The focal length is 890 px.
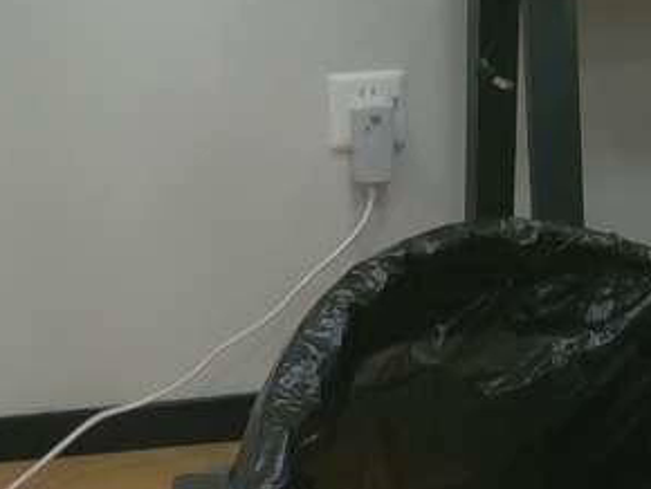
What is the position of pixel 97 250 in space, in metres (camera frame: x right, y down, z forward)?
(-0.264, 0.007, 1.004)

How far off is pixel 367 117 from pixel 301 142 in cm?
7.9

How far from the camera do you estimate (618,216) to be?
112.8 cm

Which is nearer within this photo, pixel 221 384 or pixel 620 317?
pixel 620 317

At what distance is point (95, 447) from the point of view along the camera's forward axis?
1.05 metres

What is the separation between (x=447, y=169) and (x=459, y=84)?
0.321 feet

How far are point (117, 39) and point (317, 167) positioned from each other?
0.876ft

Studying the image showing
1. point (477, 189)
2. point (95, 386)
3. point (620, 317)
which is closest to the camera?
point (620, 317)

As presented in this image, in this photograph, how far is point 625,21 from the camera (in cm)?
107.1

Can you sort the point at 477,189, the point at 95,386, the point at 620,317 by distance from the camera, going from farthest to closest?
the point at 95,386, the point at 477,189, the point at 620,317

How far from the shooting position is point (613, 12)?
1066 mm

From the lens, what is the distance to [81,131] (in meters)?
0.97

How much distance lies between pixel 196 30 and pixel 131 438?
493 millimetres

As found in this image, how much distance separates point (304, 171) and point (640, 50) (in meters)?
0.41

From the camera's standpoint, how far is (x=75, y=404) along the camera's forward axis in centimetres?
104.7

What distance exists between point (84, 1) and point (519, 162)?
0.53m

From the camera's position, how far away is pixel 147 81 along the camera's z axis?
97.0cm

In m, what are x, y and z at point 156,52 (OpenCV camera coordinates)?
(-0.186, -0.210, 0.964)

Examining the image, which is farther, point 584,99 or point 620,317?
point 584,99

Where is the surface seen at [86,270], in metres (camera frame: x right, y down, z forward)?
(-0.279, 0.030, 1.007)

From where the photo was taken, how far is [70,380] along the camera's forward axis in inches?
40.82

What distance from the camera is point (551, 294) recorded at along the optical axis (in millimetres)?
275
